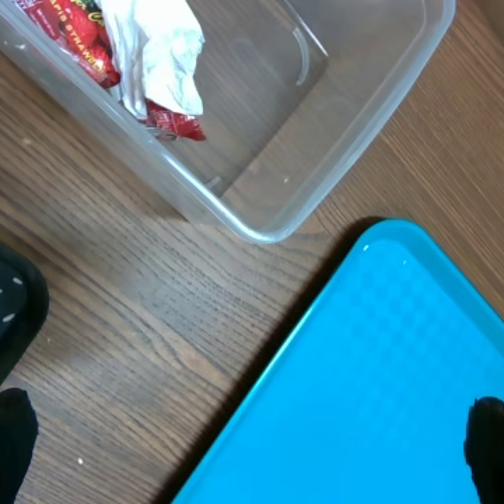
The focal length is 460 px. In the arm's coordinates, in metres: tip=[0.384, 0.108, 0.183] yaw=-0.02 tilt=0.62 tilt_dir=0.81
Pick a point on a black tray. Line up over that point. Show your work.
Black tray: at (21, 300)
Going straight down, the gripper lands at: (108, 306)
Offset right in the image ≈ -0.045 m
Offset up in the image ≈ 0.006 m
Image right, in the arm's axes = (cos(yaw), sin(yaw)) = (cos(-0.02), sin(-0.02)) = (1.000, -0.020)
Image up, in the arm's axes = (-sin(yaw), cos(yaw)) = (0.020, 1.000)
Move = offset right × image right + offset up × image up = -0.045 × (1.000, -0.020) + 0.006 × (0.020, 1.000) = (-0.045, 0.007) m
Goal = tip + move = (0.384, 0.108) + (-0.045, 0.007) = (0.339, 0.115) m
Length of the move = √((-0.045)² + 0.007²) = 0.046 m
Already lined up (within 0.02 m)? 0.046 ≥ 0.02, so no
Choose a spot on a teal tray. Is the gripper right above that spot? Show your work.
Teal tray: at (342, 433)
Going straight down, the gripper lands at: (108, 306)
Offset right in the image ≈ 0.169 m
Offset up in the image ≈ -0.102 m
Image right, in the arm's axes = (cos(yaw), sin(yaw)) = (cos(-0.02), sin(-0.02)) = (1.000, -0.020)
Image up, in the arm's axes = (-sin(yaw), cos(yaw)) = (0.020, 1.000)
Move = offset right × image right + offset up × image up = 0.169 × (1.000, -0.020) + (-0.102) × (0.020, 1.000) = (0.167, -0.105) m
Goal = tip + move = (0.384, 0.108) + (0.167, -0.105) = (0.551, 0.003) m
Length of the move = √(0.167² + (-0.105)²) = 0.197 m
Lined up (within 0.02 m)? 0.197 ≥ 0.02, so no
